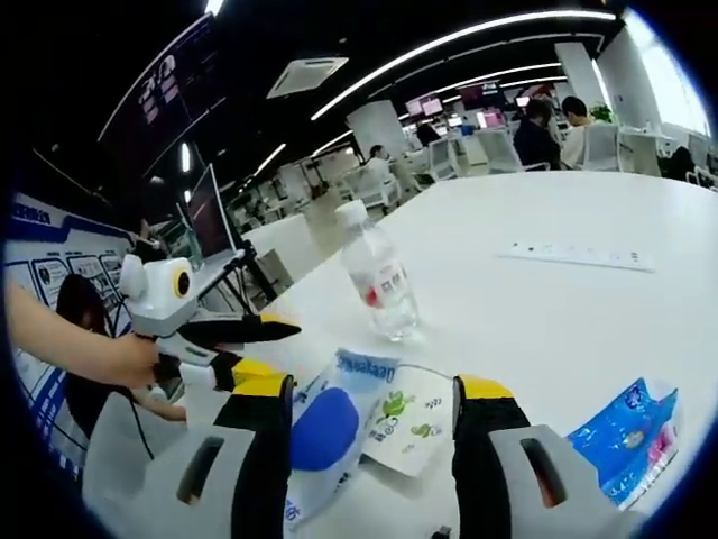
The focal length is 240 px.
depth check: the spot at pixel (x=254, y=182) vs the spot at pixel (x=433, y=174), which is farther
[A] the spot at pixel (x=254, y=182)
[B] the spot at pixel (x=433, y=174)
A
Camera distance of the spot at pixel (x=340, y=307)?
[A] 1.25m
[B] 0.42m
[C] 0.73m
B
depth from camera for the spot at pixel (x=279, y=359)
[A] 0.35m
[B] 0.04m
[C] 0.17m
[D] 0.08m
A
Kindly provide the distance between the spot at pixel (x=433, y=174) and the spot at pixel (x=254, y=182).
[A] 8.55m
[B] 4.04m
B
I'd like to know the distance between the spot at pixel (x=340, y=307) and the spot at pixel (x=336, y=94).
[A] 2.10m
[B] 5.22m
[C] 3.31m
B
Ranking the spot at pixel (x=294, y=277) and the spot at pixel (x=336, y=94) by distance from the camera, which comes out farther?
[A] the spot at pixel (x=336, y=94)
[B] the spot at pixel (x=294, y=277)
A
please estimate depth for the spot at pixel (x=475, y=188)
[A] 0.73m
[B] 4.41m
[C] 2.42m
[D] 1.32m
A
